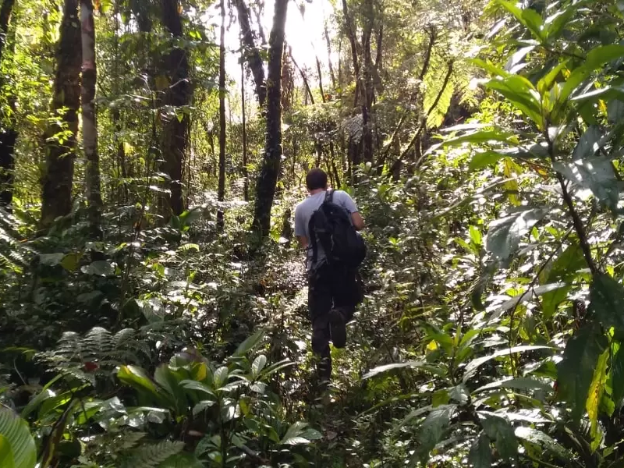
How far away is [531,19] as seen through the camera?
148 cm

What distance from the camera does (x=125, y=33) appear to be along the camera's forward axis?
20.5 ft

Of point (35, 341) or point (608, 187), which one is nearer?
point (608, 187)

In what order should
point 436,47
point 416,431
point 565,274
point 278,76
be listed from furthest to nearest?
point 436,47 > point 278,76 > point 416,431 > point 565,274

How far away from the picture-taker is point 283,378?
153 inches

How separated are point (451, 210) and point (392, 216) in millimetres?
4875

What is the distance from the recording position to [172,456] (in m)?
2.30

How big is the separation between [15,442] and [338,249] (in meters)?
2.79

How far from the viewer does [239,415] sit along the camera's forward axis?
2761mm

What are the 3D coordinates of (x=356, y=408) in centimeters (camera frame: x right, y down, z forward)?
(31, 123, 363)

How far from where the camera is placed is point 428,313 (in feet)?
12.0

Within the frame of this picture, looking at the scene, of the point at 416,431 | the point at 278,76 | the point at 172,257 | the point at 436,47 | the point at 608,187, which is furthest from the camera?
the point at 436,47

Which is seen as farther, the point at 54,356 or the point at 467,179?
the point at 467,179

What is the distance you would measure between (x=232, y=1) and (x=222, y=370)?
7147mm

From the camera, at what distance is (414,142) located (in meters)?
11.4

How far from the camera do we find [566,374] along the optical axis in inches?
53.7

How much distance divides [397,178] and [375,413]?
832 centimetres

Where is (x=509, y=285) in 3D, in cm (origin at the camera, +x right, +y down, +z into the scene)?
(112, 29, 291)

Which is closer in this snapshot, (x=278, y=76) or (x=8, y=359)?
(x=8, y=359)

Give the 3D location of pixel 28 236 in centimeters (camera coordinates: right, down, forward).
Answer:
(-299, 3, 544)

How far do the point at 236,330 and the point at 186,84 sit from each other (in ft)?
12.7

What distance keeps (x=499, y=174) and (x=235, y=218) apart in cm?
462

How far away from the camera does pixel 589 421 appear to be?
1930 mm
